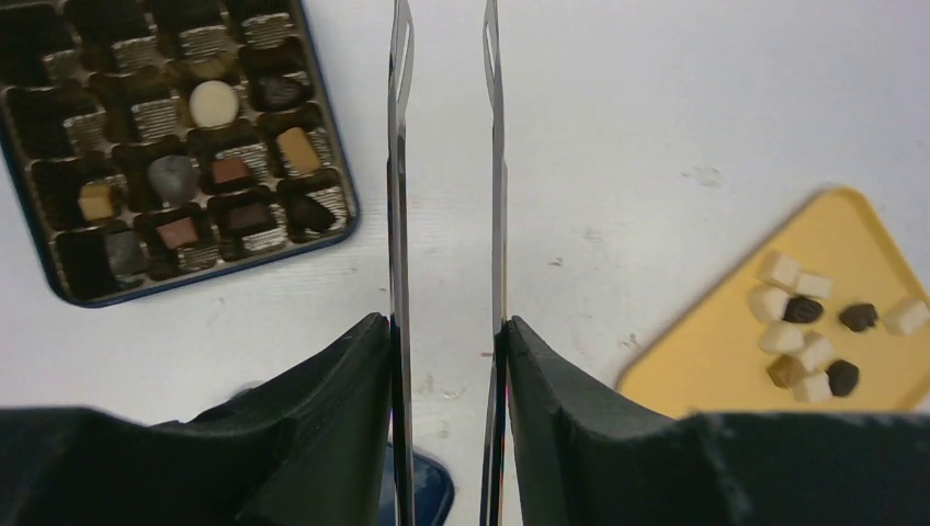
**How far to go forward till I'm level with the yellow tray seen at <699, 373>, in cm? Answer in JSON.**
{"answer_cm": 11.1}

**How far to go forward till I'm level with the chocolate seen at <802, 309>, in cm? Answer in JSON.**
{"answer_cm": 15.6}

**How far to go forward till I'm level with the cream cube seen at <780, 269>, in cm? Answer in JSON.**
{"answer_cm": 18.0}

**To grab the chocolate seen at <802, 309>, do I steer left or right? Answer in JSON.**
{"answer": "right"}

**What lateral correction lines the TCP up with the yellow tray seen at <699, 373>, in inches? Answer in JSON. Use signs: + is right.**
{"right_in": 8.3}

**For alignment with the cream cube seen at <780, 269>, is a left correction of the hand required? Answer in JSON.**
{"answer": false}

